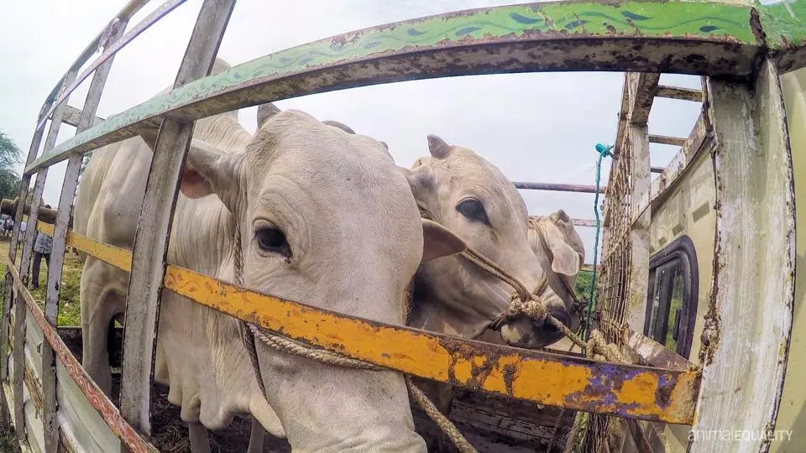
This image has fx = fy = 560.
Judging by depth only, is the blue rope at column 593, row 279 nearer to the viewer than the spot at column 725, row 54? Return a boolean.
False
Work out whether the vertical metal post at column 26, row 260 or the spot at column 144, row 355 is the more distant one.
The vertical metal post at column 26, row 260
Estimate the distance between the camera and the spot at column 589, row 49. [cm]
About 76.0 centimetres
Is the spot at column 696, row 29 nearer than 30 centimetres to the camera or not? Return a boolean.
False
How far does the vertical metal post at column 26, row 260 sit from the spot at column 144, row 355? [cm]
About 122.6 centimetres
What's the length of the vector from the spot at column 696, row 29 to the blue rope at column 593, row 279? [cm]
About 199.6 centimetres
